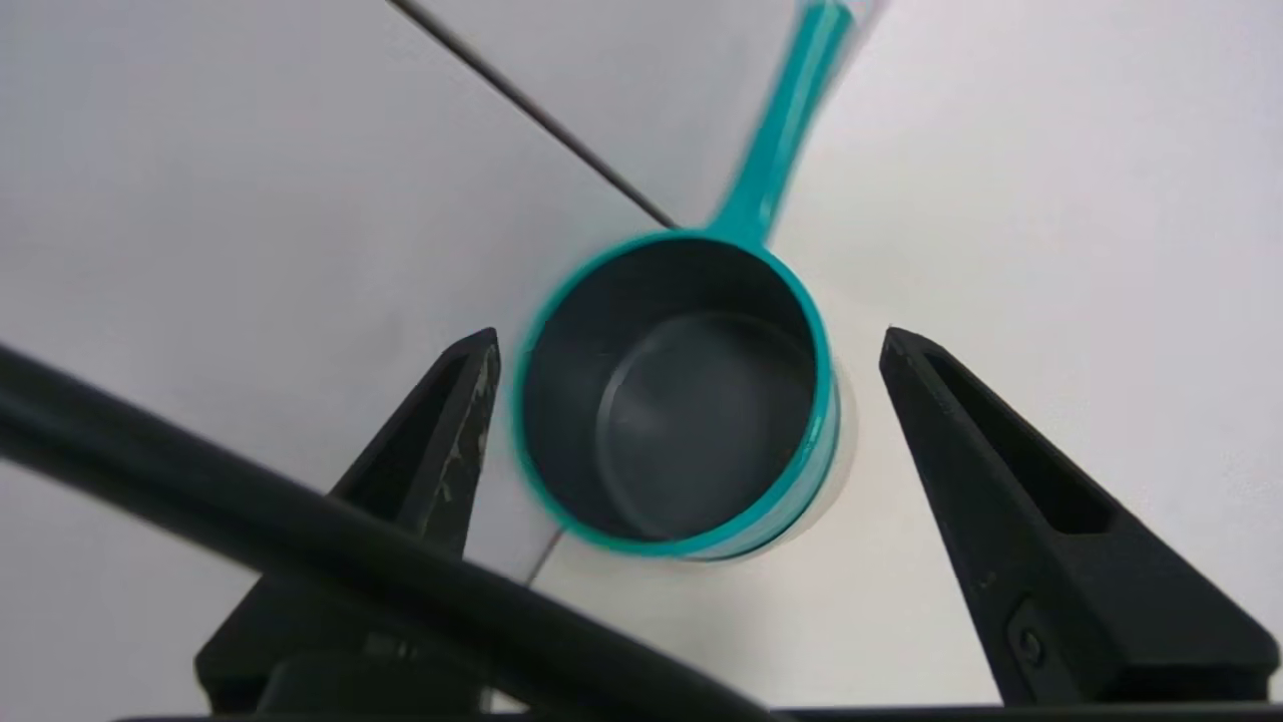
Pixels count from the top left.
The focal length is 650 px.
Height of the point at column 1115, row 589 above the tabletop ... 8 inches
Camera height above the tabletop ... 12 inches
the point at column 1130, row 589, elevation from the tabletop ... 8 inches
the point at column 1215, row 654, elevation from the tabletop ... 8 inches
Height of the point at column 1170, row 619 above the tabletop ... 8 inches
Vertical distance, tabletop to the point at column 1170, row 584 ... 8 inches
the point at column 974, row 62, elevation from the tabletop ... 0 inches
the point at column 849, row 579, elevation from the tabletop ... 0 inches
